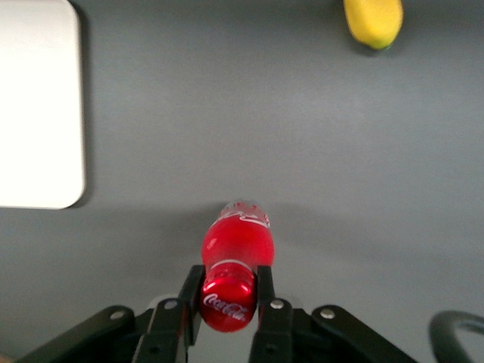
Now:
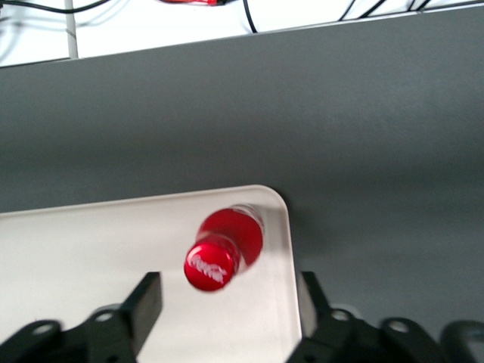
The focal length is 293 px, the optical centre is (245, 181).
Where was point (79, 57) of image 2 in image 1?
out of view
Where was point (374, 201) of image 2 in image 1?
[159, 28]
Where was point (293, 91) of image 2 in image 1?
out of view
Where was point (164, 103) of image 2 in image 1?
out of view
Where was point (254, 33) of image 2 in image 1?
out of view
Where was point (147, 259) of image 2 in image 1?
out of view
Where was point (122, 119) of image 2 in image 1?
out of view
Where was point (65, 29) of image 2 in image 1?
out of view
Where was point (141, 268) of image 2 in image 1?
out of view
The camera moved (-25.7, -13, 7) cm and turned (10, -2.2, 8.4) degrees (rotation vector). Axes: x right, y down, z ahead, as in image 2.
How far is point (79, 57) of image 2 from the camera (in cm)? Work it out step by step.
Same point in image 1: out of view, so can't triangulate
Depth ≈ 35.8 cm
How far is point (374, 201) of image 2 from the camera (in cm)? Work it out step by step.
Same point in image 1: (159, 28)
Lens distortion: small
Without the rotation = (159, 28) rotated by (-10, 2.2, -8.4) degrees = (160, 101)
Parallax in x = 160 - 374 = -214 px
Pixels from centre = 160 - 245 = -85 px
Depth = (focal length * move right - pixels from centre * move ahead) / parallax = (293 * (-25.7) - (-85) * 7) / (-214) = (-7530.1 - (-595)) / (-214) = -6935.1 / (-214) = 32.4 cm
